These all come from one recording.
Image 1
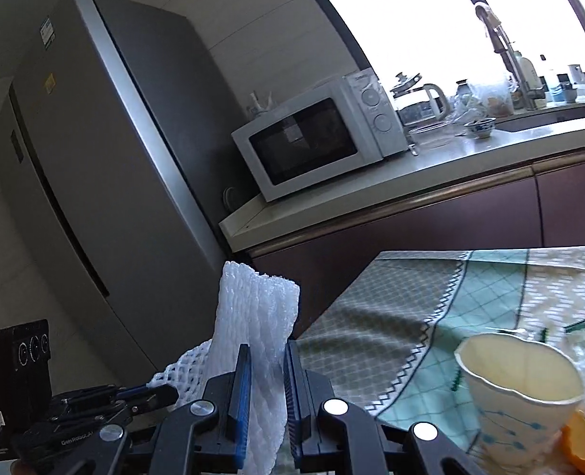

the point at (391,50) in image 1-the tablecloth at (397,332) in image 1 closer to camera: tablecloth at (397,332) in image 1
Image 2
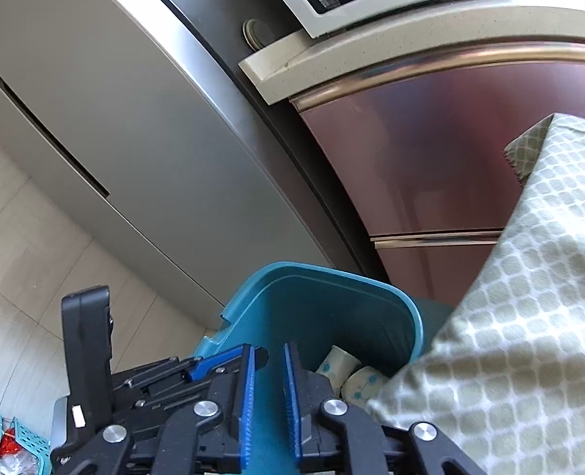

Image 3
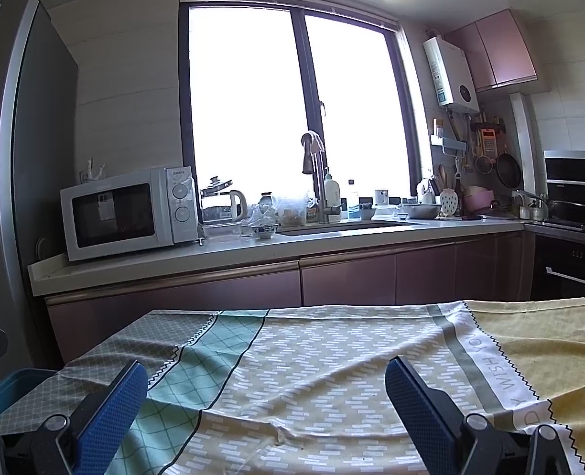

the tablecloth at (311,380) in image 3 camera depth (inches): 11.1
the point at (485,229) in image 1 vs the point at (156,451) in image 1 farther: point at (485,229) in image 1
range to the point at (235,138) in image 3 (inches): 55.4
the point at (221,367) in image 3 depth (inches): 12.4
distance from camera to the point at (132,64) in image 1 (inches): 24.3
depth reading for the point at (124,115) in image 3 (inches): 43.0
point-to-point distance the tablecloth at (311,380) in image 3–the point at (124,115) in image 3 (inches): 52.3
